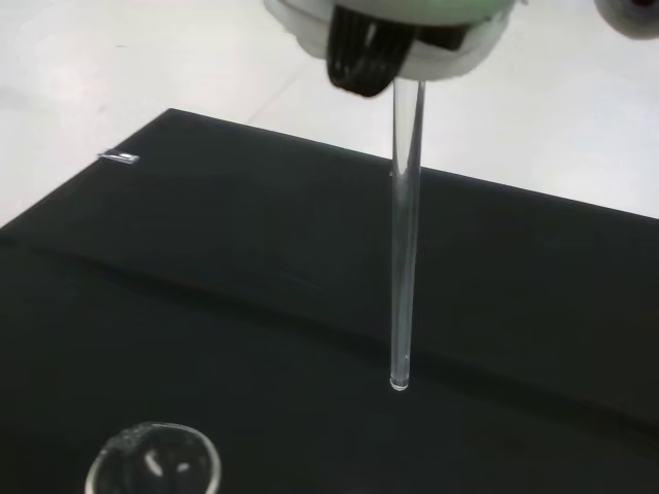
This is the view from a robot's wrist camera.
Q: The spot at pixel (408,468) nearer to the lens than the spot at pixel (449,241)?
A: Yes
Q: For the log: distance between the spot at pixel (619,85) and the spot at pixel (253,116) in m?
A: 1.481
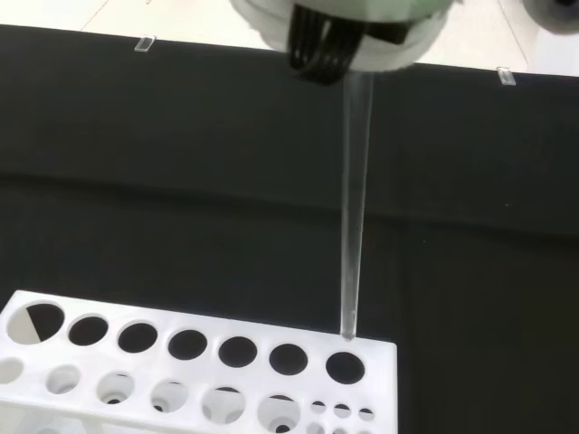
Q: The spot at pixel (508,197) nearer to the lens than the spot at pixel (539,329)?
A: No
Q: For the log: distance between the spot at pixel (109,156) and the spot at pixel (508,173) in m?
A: 0.422
